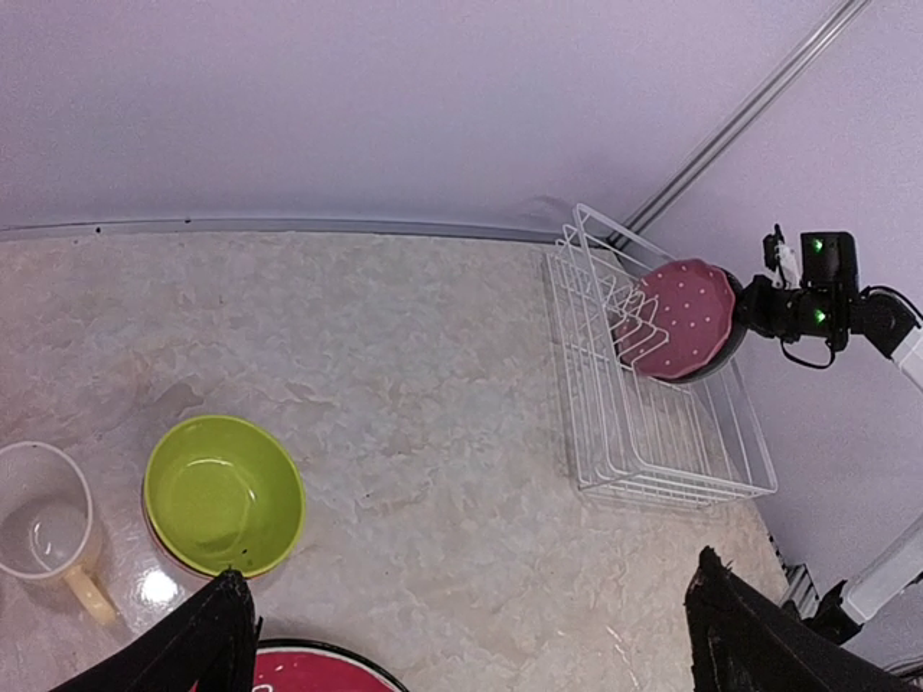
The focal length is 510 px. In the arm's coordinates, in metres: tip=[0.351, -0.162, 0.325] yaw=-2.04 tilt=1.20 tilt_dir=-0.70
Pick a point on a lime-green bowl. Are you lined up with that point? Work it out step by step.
Lime-green bowl: pixel (225, 503)
Going straight down, the gripper lands at: (257, 653)
Error right in the picture ≈ -0.042 m
Error up in the picture ≈ 0.102 m
Picture right, in the arm's axes = (cos(yaw), sin(yaw)) = (cos(-2.04), sin(-2.04)) = (-0.452, -0.892)
Picture up, in the arm's axes = (-sin(yaw), cos(yaw)) = (0.892, -0.452)
Move = error right × picture right + error up × picture up = -0.042 × (-0.452, -0.892) + 0.102 × (0.892, -0.452) = (0.110, -0.009) m
Goal = tip + move = (0.351, -0.162) + (0.110, -0.009) = (0.461, -0.171) m
Distance to move = √(0.110² + (-0.009)²) = 0.110 m
Lined up (within 0.02 m)? 0.110 ≥ 0.02, so no
